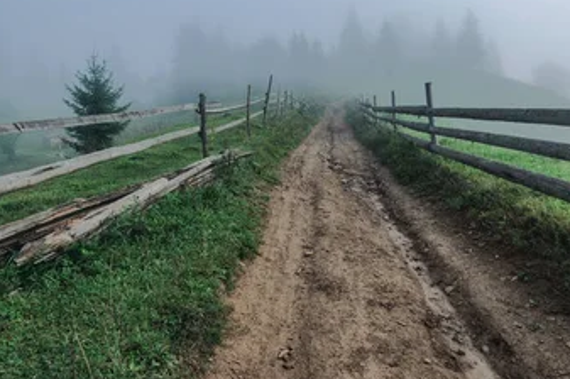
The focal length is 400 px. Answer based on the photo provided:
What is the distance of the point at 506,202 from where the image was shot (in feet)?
17.0

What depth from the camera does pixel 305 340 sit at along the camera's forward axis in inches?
135

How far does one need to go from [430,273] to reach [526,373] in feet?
5.43

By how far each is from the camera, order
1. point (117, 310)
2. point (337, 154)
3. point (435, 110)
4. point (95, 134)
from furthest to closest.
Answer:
point (95, 134), point (337, 154), point (435, 110), point (117, 310)

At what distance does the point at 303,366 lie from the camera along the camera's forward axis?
3136 mm

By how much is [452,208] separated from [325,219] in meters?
1.96

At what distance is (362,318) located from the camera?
3637mm

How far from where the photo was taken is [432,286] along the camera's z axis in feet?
13.6

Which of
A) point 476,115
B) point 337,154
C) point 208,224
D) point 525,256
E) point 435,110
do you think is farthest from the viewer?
point 337,154

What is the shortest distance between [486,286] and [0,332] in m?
4.19

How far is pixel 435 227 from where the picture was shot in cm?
559

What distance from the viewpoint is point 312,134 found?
1653cm

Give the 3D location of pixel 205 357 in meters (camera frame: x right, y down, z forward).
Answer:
(-0.57, 1.25, 3.17)

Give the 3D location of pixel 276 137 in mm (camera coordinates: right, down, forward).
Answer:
(-210, -1730, 13102)

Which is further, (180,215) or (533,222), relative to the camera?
(180,215)

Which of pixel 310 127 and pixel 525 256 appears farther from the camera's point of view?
pixel 310 127

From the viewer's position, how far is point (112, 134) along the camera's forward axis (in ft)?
55.6

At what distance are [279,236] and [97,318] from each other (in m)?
2.67

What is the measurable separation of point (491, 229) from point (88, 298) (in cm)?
451

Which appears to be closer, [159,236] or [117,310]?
[117,310]

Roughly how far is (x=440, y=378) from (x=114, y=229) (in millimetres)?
3662

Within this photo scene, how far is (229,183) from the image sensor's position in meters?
6.87

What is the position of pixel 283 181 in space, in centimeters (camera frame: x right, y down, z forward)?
(1, -18, 821)
